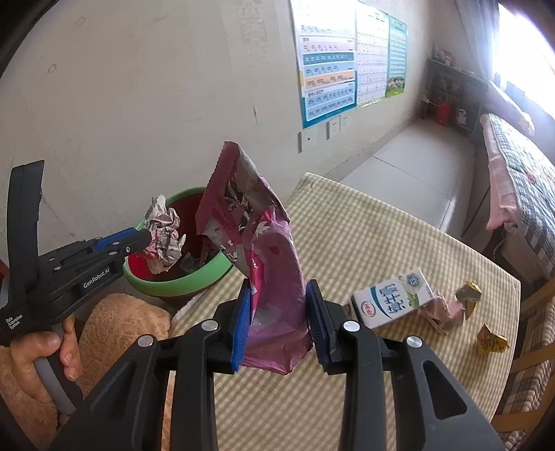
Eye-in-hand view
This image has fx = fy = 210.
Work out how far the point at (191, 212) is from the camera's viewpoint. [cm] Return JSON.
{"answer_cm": 45.8}
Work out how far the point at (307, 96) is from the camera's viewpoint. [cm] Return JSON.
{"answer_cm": 63.7}
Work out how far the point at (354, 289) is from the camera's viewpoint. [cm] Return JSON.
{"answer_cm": 28.2}
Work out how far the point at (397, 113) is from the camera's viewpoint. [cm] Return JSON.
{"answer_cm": 124.3}
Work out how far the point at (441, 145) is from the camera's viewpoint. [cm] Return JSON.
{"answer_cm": 132.6}
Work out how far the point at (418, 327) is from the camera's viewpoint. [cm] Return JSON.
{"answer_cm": 22.9}
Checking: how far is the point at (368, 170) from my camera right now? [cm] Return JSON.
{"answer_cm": 115.5}
